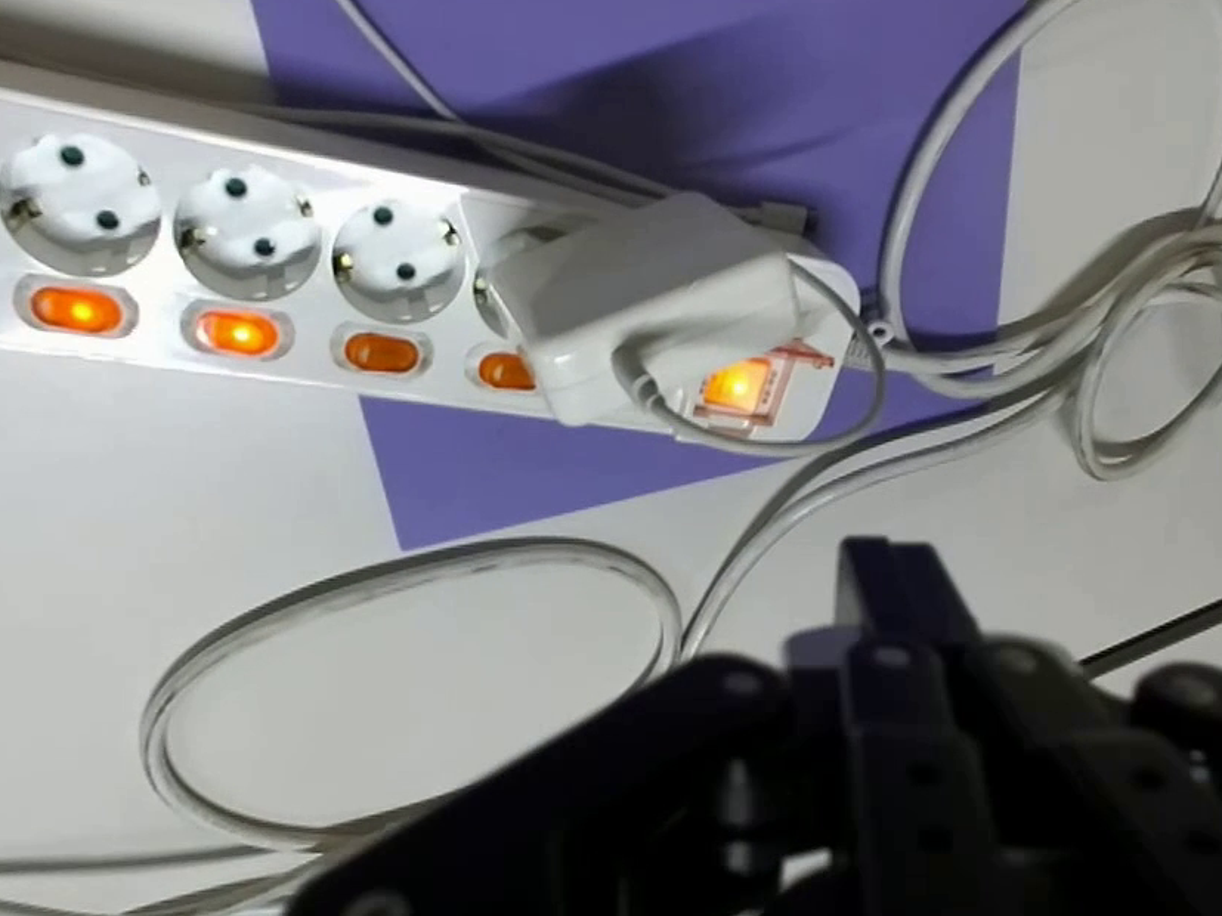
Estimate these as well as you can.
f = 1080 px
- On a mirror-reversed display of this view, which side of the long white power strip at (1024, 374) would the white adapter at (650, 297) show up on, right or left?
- right
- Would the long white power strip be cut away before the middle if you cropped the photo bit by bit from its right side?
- yes
